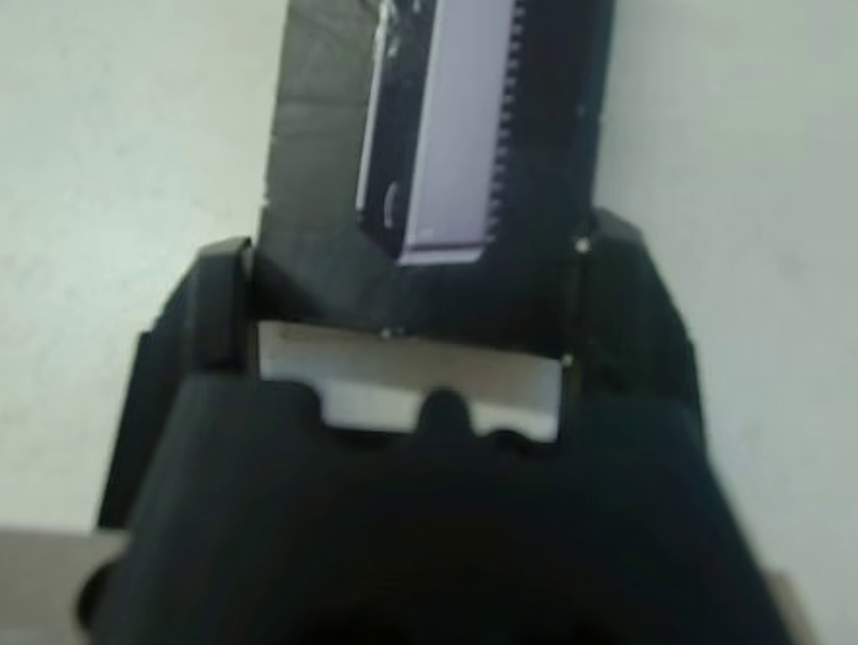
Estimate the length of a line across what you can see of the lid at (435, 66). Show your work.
Real size: about 5.7 cm
Endpoints: (284, 46), (602, 89)
Apparent size = sqrt((602 - 284)^2 + (89 - 46)^2) = 321 px
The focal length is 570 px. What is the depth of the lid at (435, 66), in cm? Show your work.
Depth = focal length * real size / apparent size = 570 * 5.7 / 321 = 10.1 cm
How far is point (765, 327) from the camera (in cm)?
12.1
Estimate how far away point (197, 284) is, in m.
0.089
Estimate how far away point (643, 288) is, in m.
0.085
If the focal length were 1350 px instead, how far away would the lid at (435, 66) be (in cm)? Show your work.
Depth = focal length * real size / apparent size = 1350 * 5.7 / 321 = 24.0 cm
